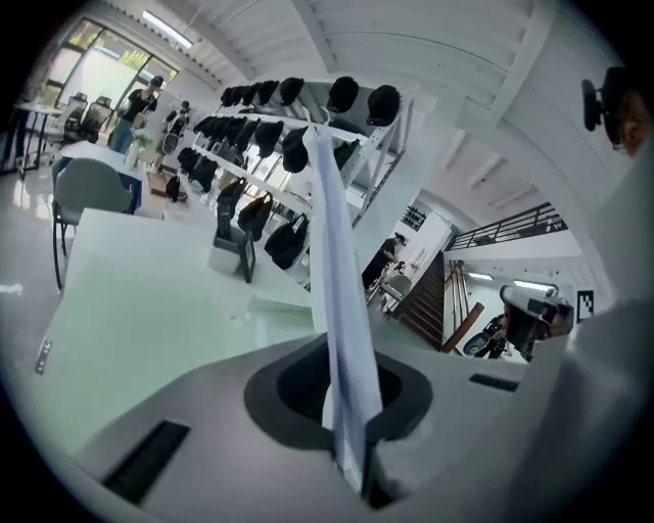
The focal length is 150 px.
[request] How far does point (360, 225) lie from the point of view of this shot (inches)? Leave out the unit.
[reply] 41.1
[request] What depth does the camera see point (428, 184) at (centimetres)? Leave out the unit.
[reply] 552.7
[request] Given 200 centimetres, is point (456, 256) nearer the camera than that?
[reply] no
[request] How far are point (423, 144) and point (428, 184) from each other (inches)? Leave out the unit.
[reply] 246.0
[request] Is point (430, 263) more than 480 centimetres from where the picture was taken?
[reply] no
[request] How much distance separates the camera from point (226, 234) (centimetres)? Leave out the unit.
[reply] 39.0
